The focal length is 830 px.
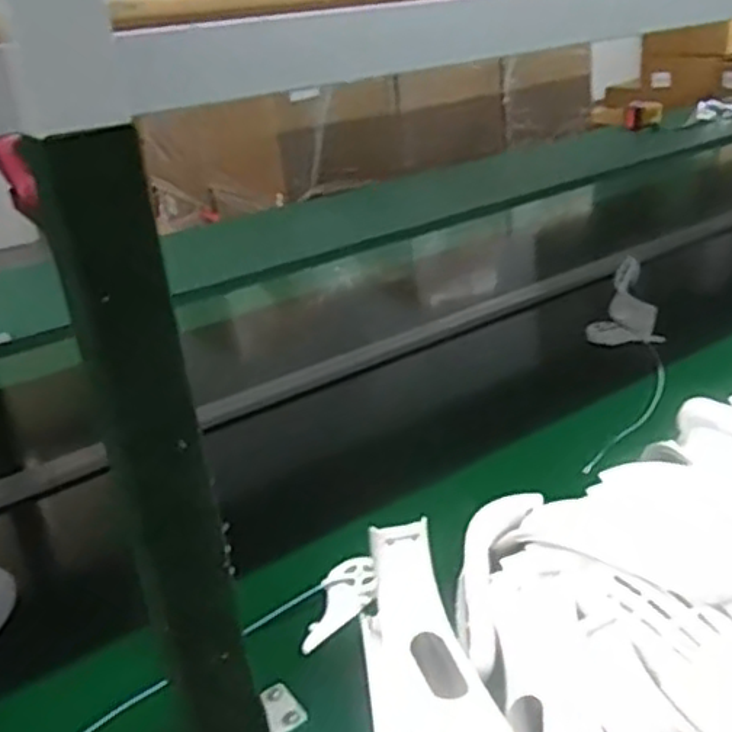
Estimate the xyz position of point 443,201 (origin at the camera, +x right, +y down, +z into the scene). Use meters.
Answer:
(0.224, -0.474, 2.354)

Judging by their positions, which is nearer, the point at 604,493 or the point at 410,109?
the point at 604,493

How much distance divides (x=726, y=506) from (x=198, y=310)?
3.476 ft

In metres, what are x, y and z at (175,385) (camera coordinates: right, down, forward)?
(-0.099, 0.010, 0.440)

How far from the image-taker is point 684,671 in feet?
1.678

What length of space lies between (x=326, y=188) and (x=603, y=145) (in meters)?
0.803

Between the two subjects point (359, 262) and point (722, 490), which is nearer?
point (722, 490)

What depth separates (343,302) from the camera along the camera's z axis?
2.373 metres

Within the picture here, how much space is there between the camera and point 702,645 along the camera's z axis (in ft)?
1.702

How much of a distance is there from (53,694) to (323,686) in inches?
7.90

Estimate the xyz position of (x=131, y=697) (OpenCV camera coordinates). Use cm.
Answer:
(-16.7, 23.8, 62.1)

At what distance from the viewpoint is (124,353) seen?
42.4 cm

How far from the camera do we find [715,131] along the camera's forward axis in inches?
91.11

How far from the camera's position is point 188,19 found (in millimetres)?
416

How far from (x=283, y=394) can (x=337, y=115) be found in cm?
127.0

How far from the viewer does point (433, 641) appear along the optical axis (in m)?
0.541

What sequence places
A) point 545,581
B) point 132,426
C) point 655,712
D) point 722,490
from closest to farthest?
point 132,426 < point 655,712 < point 545,581 < point 722,490

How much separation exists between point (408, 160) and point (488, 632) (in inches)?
72.94

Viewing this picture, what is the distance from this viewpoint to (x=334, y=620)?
2.166ft

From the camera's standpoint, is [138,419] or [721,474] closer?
[138,419]

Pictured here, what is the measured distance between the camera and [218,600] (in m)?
0.503

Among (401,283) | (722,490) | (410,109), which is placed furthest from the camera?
(401,283)

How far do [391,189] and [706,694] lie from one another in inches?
74.88
